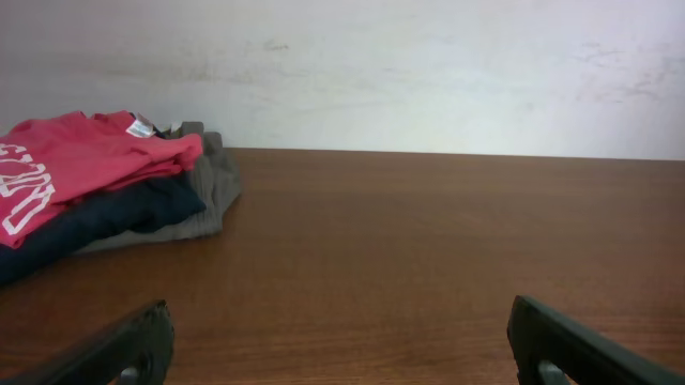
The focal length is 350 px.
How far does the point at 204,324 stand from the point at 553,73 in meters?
0.652

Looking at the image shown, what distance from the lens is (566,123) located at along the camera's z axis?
2.119 feet

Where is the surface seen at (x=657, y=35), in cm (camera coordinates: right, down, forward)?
(53.0, -26.7, 58.2)

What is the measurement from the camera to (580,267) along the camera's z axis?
0.392 meters

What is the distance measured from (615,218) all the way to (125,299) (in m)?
0.615

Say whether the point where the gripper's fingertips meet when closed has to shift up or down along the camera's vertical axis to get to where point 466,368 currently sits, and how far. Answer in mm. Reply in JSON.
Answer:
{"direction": "down", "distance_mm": 105}

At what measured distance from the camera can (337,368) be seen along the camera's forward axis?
0.874 feet

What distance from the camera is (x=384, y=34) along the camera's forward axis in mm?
541

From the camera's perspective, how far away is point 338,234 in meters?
0.415

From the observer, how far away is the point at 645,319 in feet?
1.089

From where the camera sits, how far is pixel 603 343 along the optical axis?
0.218 ft

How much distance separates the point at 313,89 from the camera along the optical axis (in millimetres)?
572

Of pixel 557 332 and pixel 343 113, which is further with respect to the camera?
pixel 343 113

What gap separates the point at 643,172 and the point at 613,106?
0.139m

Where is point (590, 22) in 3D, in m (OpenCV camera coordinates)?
(0.402, -0.279, 0.561)

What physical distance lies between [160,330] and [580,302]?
39.1 centimetres

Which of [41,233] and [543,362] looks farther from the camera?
[41,233]

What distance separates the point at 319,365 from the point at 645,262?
16.01 inches

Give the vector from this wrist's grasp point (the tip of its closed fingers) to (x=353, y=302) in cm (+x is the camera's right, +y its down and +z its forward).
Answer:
(1.0, 6.8, 23.0)

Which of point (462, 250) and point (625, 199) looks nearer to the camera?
point (462, 250)

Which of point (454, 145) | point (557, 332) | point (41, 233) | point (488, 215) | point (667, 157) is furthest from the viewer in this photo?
point (667, 157)

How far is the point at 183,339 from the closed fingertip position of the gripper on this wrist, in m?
0.238

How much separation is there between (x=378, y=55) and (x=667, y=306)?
479mm

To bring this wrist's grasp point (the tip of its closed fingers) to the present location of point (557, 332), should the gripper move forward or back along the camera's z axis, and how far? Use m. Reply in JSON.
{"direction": "back", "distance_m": 0.021}

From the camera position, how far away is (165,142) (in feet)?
1.327

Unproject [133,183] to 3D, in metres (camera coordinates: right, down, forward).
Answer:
(-0.217, -0.011, 0.355)

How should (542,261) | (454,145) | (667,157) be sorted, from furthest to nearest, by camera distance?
(667,157) → (454,145) → (542,261)
